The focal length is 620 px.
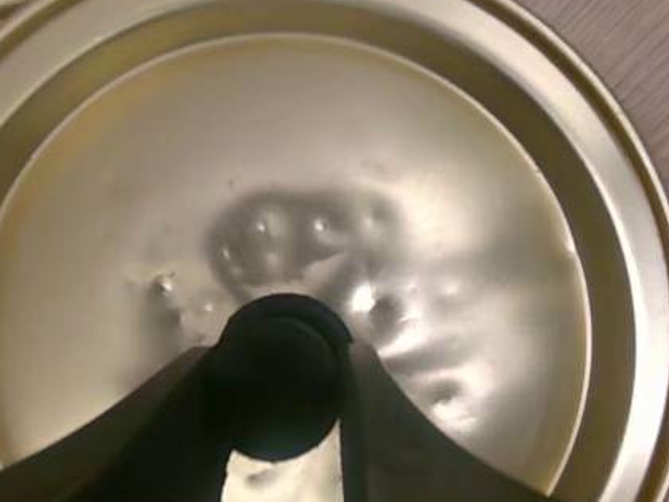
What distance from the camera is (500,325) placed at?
149 mm

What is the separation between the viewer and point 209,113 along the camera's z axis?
0.467 ft

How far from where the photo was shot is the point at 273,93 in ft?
0.466

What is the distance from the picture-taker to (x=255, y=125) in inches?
5.63

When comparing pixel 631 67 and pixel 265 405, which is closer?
pixel 265 405

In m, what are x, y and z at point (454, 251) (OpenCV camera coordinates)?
(0.029, 0.000, 0.148)

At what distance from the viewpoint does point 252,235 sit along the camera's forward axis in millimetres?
147

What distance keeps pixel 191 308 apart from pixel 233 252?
0.054 feet

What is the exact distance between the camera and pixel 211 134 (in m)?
0.143

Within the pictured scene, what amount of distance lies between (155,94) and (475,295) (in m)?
0.088

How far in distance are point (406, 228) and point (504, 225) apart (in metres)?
0.023

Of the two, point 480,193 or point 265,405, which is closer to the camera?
point 265,405

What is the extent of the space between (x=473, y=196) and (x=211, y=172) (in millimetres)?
62

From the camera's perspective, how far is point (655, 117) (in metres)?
0.217

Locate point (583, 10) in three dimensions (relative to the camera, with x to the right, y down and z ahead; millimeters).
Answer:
(88, -85, 213)

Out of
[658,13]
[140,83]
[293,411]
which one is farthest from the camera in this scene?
[658,13]

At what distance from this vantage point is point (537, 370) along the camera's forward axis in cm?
14.9

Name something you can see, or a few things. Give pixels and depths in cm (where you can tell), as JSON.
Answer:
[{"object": "gold lid", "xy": [314, 171], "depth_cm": 14.5}, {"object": "black knob", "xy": [282, 368]}]
